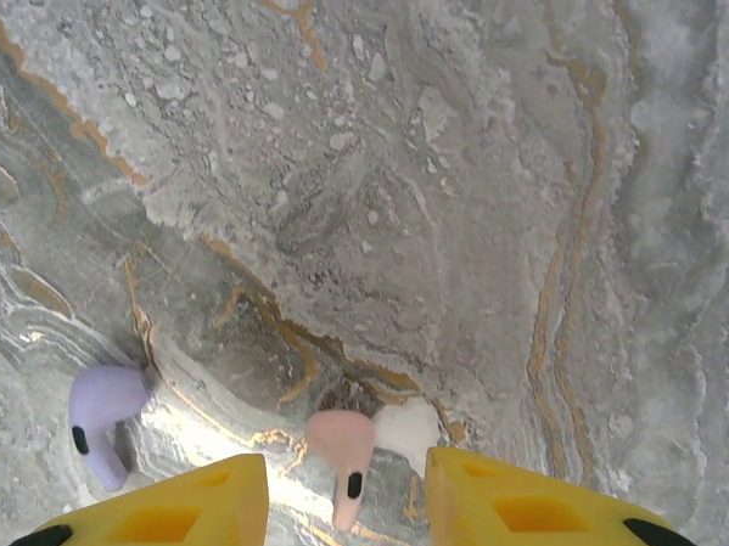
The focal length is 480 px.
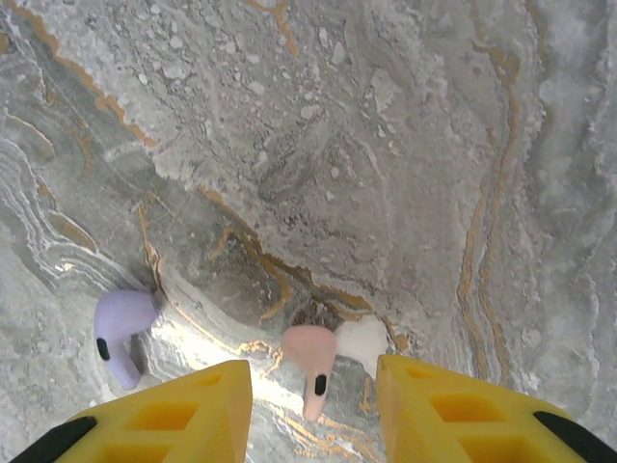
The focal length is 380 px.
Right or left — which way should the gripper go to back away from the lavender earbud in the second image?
right

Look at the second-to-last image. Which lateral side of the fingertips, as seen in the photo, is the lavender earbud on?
left

